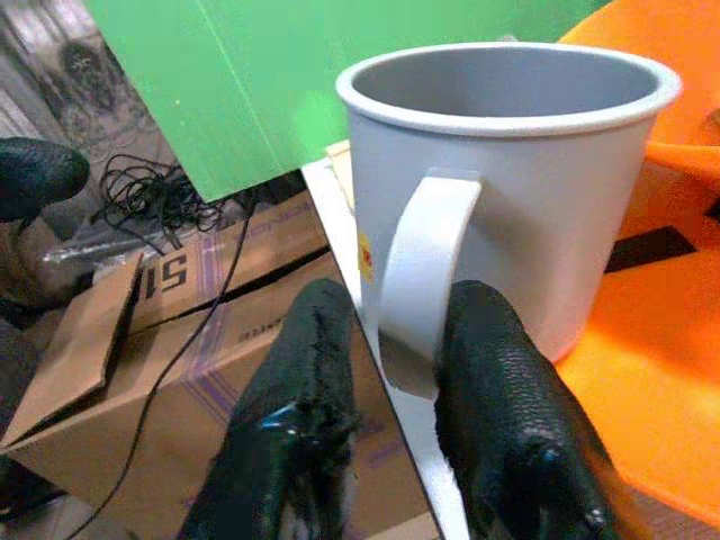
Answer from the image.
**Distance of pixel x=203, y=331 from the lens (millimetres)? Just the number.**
607

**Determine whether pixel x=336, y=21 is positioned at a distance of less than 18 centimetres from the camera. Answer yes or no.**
no

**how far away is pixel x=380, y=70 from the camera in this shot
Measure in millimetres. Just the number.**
150

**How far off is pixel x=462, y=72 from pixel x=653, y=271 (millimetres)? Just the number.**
99

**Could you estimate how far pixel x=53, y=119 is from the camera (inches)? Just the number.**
43.0

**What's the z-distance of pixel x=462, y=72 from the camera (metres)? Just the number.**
0.159

